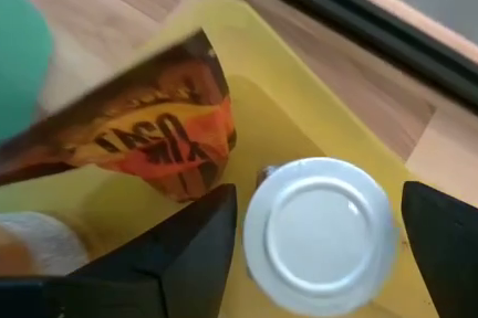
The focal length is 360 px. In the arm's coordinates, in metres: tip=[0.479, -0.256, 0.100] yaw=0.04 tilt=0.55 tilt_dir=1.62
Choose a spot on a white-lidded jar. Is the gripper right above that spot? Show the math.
White-lidded jar: pixel (320, 234)
Spot straight below the gripper: (329, 202)
Offset right in the picture ≈ -0.003 m
Offset up in the picture ≈ -0.009 m
Picture right, in the arm's axes = (cos(yaw), sin(yaw)) = (cos(0.04), sin(0.04)) = (0.999, 0.040)
Picture up, in the arm's axes = (-sin(yaw), cos(yaw)) = (-0.040, 0.999)
Move = offset right · picture right + offset up · picture up = -0.003 · (0.999, 0.040) + (-0.009) · (-0.040, 0.999) = (-0.003, -0.009) m
Goal = tip + move = (0.479, -0.256) + (-0.003, -0.009) = (0.476, -0.265) m
Length of the move = √((-0.003)² + (-0.009)²) = 0.009 m
Lined up (within 0.02 m)? 0.009 < 0.02, so yes
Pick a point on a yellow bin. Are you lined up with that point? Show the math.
Yellow bin: pixel (273, 99)
Spot straight below the gripper: (329, 202)
Offset right in the picture ≈ -0.023 m
Offset up in the picture ≈ 0.064 m
Picture right, in the arm's axes = (cos(yaw), sin(yaw)) = (cos(0.04), sin(0.04)) = (0.999, 0.040)
Picture up, in the arm's axes = (-sin(yaw), cos(yaw)) = (-0.040, 0.999)
Move = offset right · picture right + offset up · picture up = -0.023 · (0.999, 0.040) + 0.064 · (-0.040, 0.999) = (-0.026, 0.063) m
Goal = tip + move = (0.479, -0.256) + (-0.026, 0.063) = (0.453, -0.193) m
Length of the move = √((-0.026)² + 0.063²) = 0.068 m
Lined up (within 0.02 m)? 0.068 ≥ 0.02, so no
